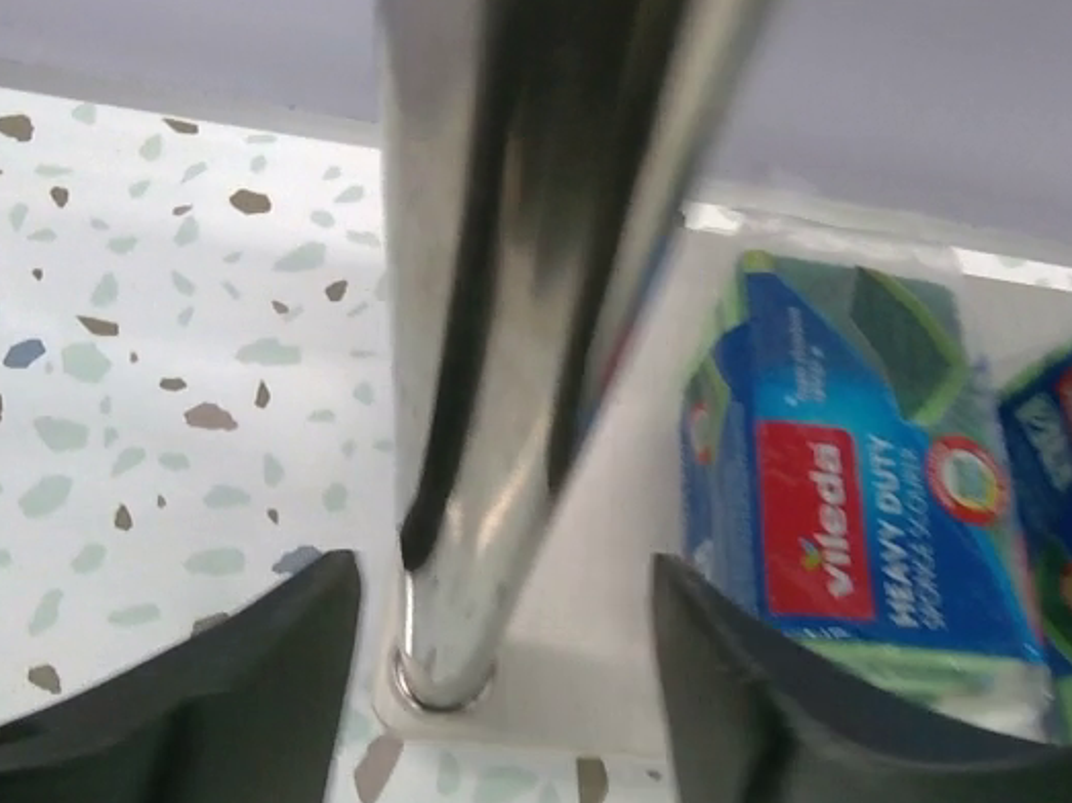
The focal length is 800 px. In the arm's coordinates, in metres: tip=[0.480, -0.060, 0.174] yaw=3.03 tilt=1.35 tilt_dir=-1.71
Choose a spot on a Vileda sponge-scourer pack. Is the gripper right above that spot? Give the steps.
Vileda sponge-scourer pack: at (851, 515)
Where the gripper would land: (457, 718)
Gap right in the image ≈ 0.088 m
Gap up in the image ≈ 0.028 m
Image right, in the arm's axes = (cos(yaw), sin(yaw)) = (cos(3.03), sin(3.03)) = (-0.994, 0.111)
Image up, in the arm's axes = (-sin(yaw), cos(yaw)) = (-0.111, -0.994)
Move = gap right * image right + gap up * image up = 0.088 * (-0.994, 0.111) + 0.028 * (-0.111, -0.994) = (-0.091, -0.018) m
New position = tip + move = (0.480, -0.060) + (-0.091, -0.018) = (0.389, -0.078) m
Distance to move = sqrt((-0.091)^2 + (-0.018)^2) = 0.093 m
Lined up (within 0.02 m)? 0.093 >= 0.02, so no
